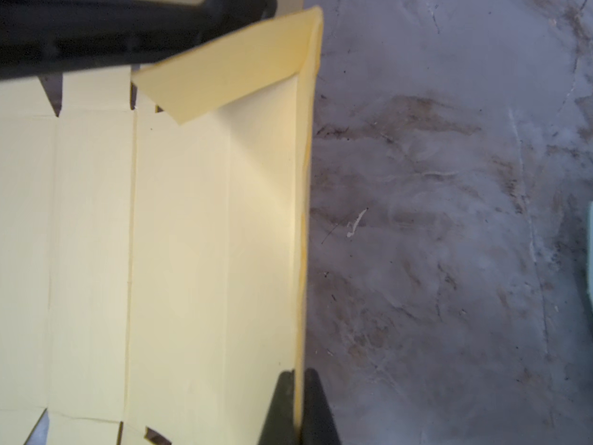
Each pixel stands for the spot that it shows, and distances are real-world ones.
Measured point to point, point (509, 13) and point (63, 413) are 33.7 cm apart.
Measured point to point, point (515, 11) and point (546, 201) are 11.8 cm apart.
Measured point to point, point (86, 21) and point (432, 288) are 18.1 cm apart.
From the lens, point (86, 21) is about 6.2 cm away.
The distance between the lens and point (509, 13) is 20.1 cm.
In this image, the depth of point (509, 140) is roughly 19.1 cm.
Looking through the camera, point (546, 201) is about 18.7 cm away.
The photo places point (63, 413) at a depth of 16.5 cm.
